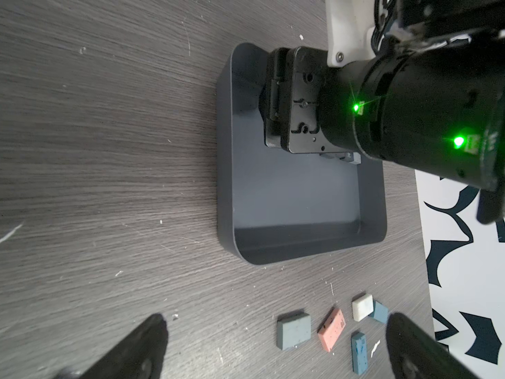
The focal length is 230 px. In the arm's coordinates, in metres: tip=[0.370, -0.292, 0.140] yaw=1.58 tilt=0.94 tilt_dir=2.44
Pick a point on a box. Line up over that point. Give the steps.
Box: pixel (293, 199)
Going straight down, the gripper lands at: (171, 288)
Offset right in the picture: about 0.137 m
Offset up in the picture: about 0.084 m
Picture right, in the arm's axes = (cos(yaw), sin(yaw)) = (cos(1.58), sin(1.58)) = (-0.009, 1.000)
Picture up, in the arm's axes = (-sin(yaw), cos(yaw)) = (-1.000, -0.009)
Move = offset right * picture right + offset up * picture up = 0.137 * (-0.009, 1.000) + 0.084 * (-1.000, -0.009) = (-0.085, 0.136) m
Goal = tip + move = (0.370, -0.292) + (-0.085, 0.136) = (0.285, -0.156) m
Distance to move = sqrt((-0.085)^2 + 0.136^2) = 0.160 m
Lined up before moving (within 0.02 m)? 0.160 >= 0.02, so no
